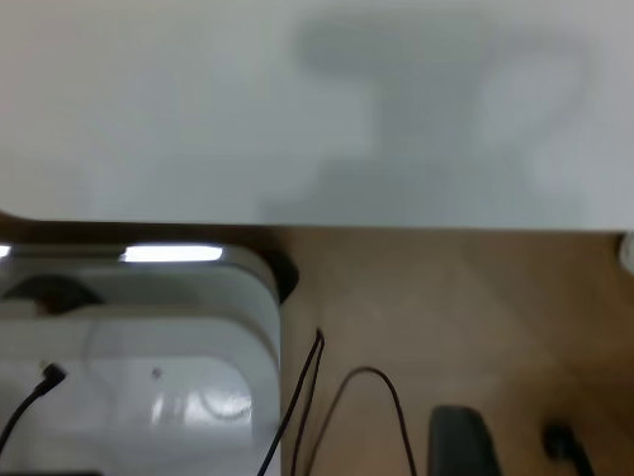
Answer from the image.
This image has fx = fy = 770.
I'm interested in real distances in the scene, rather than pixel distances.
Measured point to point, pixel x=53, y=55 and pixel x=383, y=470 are 826 millimeters apart.
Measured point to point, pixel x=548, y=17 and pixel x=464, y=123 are 62 millimeters apart.
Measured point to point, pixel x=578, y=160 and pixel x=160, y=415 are 492 millimeters apart.
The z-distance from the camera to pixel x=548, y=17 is 372 millimeters.
